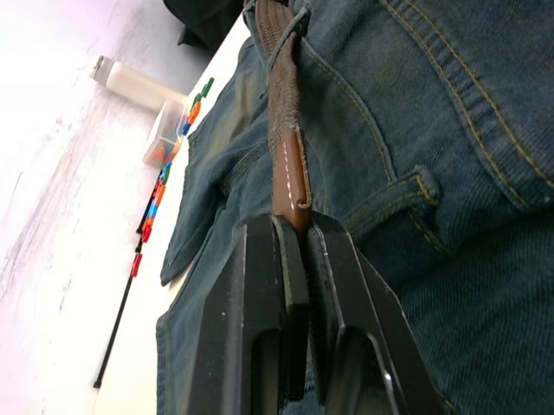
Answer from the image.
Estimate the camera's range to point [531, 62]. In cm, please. 9.9 centimetres
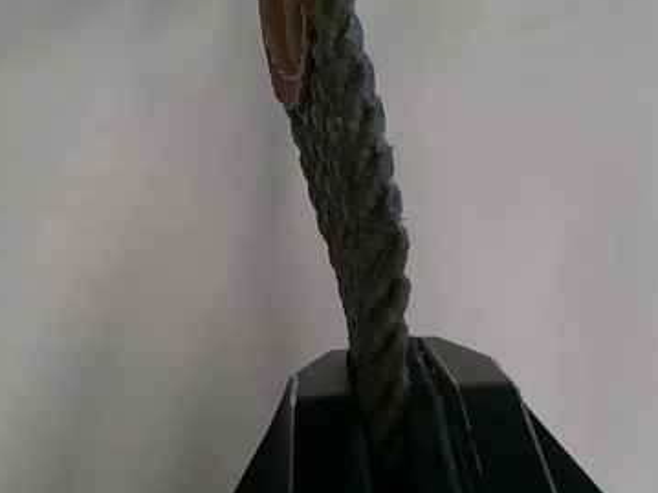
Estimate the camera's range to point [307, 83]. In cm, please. 8.7 centimetres
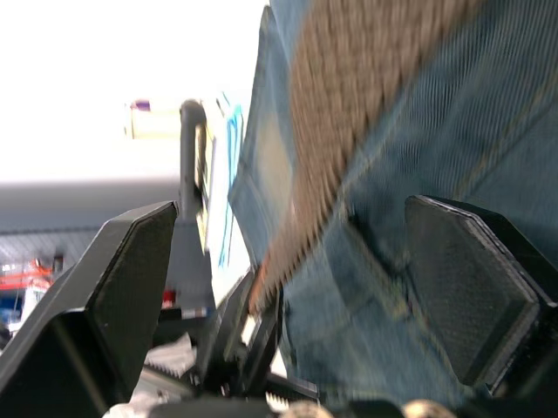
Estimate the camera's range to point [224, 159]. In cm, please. 52.7 centimetres
